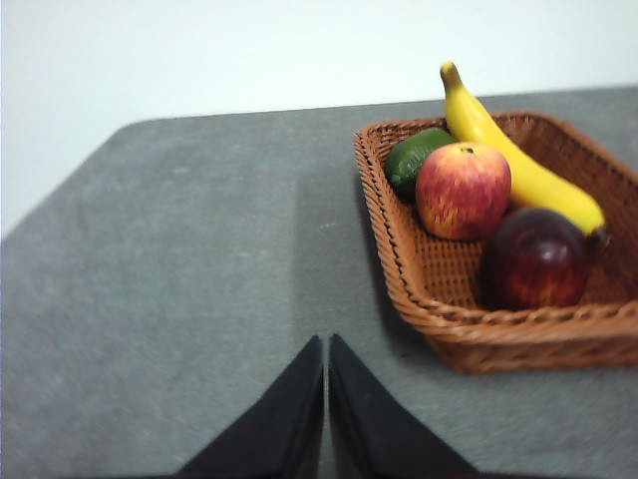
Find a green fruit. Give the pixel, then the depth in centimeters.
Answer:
(411, 159), 38.1 centimeters

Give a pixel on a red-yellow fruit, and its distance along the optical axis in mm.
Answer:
[464, 191], 317 mm

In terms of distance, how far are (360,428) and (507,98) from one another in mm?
715

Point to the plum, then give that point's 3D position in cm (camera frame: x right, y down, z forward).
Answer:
[537,259], at (11.5, 1.1, 24.7)

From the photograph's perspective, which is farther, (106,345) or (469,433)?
(106,345)

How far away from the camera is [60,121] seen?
687 mm

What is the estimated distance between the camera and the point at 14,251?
0.388m

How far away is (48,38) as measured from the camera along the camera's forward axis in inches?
24.62

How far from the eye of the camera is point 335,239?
38.3 cm

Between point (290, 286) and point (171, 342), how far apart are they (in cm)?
8.9

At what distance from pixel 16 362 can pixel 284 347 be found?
16.6cm

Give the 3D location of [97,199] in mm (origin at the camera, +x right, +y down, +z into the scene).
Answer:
(-236, -42, 468)

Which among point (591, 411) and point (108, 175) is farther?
point (108, 175)

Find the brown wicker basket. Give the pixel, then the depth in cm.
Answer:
(419, 289), 23.2 cm

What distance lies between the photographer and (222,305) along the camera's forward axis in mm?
318

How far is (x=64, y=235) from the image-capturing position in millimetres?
409

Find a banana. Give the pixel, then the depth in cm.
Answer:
[518, 165], 36.6 cm

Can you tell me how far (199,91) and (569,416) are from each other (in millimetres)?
627

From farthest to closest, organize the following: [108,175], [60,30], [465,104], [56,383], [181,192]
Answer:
[60,30]
[108,175]
[181,192]
[465,104]
[56,383]

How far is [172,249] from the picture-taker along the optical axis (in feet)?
1.249

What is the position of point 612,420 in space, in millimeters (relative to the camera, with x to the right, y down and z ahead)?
(145, 92, 231)

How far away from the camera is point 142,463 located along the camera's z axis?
0.729ft
